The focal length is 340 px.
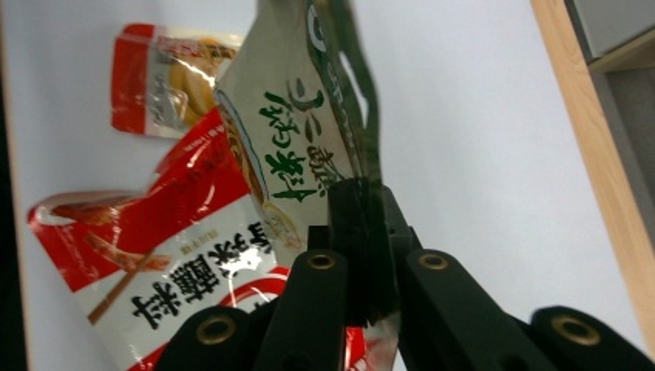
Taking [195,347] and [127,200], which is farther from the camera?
[127,200]

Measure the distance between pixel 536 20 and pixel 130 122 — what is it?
43.5cm

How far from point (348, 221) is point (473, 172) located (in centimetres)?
26.6

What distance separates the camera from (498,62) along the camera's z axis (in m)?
0.353

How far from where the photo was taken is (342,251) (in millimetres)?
81

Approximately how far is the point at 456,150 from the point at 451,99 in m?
0.052

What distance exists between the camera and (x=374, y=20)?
321 mm

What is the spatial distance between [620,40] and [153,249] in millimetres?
1559

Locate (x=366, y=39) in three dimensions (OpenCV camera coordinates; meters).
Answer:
(0.038, -0.137, 0.314)

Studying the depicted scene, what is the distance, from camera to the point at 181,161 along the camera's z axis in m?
0.221

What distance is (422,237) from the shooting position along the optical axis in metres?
0.287

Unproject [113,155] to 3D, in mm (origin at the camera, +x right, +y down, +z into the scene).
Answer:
(-150, -21, 234)

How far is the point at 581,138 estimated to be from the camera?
39.2cm

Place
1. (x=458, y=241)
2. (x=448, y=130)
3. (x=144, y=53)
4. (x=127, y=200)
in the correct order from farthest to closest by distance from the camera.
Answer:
(x=448, y=130) > (x=458, y=241) > (x=144, y=53) > (x=127, y=200)

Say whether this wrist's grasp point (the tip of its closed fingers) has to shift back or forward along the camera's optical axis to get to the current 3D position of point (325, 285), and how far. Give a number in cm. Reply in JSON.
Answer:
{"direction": "back", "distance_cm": 5.0}

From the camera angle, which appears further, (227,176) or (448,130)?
(448,130)

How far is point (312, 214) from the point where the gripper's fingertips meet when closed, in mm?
35

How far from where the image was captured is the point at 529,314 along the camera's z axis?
30.0 centimetres

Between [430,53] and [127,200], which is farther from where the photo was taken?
[430,53]

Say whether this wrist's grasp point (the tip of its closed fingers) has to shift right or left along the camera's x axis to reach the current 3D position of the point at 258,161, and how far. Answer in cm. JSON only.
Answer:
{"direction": "left", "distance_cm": 4.2}

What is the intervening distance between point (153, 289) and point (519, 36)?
16.94 inches

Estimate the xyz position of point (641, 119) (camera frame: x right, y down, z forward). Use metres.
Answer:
(1.252, -0.259, 1.325)

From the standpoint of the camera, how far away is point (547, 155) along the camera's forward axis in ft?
1.133

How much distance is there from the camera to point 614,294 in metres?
0.332

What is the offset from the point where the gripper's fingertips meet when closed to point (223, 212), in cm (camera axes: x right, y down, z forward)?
(-8.1, 1.2, 12.0)

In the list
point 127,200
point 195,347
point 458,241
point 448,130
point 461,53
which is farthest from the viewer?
point 461,53

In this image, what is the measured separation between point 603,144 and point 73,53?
54.1cm
